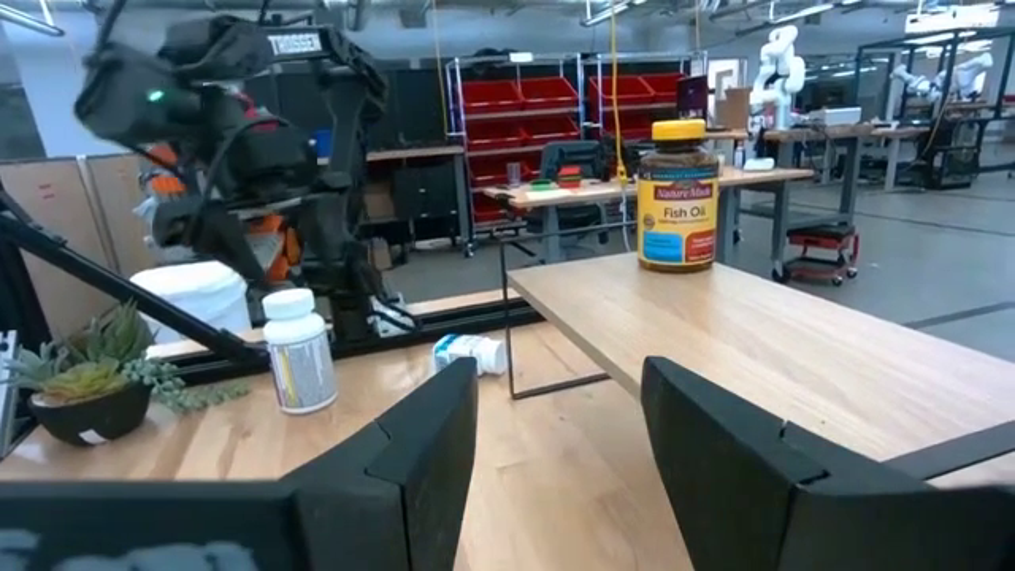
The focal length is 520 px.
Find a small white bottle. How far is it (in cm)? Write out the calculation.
Location: (294, 327)
Edge pixels: (285, 290), (312, 411)
Apparent span = √((312 − 285)² + (411 − 290)²) = 124 px
Physical span ≈ 13.8 cm
Distance from the camera = focal length × physical span / apparent span = 520 × 13.8 / 124 = 57.9 cm
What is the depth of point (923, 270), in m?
3.343
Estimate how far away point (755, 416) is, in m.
0.076
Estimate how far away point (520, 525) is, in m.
0.386
